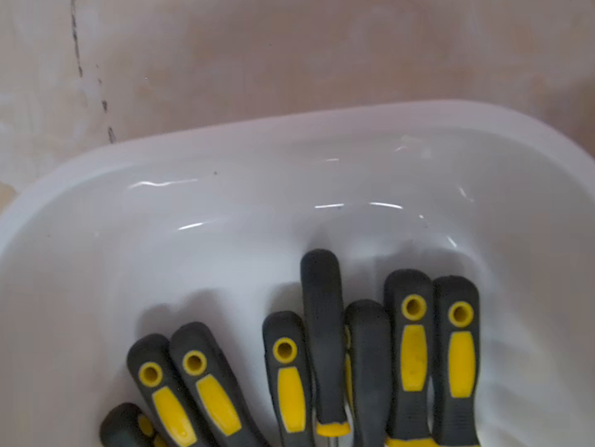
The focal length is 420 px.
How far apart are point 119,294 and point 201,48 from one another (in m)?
0.095

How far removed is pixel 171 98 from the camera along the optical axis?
163 mm

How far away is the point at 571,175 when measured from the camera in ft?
0.349

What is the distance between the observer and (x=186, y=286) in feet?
0.520

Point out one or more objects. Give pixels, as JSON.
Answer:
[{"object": "storage box", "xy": [299, 119]}]

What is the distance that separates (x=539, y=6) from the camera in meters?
0.174

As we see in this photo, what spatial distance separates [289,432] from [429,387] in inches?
2.07

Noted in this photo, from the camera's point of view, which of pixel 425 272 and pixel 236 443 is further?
pixel 425 272

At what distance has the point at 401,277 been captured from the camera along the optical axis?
15.3cm

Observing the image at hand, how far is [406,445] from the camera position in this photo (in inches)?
5.92

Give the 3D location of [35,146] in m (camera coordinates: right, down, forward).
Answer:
(-0.104, -0.028, 0.158)

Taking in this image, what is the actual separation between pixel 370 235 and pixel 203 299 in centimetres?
6.8

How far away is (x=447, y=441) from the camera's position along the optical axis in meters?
0.151

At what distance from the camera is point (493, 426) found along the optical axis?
0.539ft

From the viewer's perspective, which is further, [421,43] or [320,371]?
[421,43]

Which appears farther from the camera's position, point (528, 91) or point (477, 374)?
point (528, 91)

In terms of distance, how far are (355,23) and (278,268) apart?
0.091m

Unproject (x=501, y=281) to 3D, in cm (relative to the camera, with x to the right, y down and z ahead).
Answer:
(7.4, 2.1, 16.1)
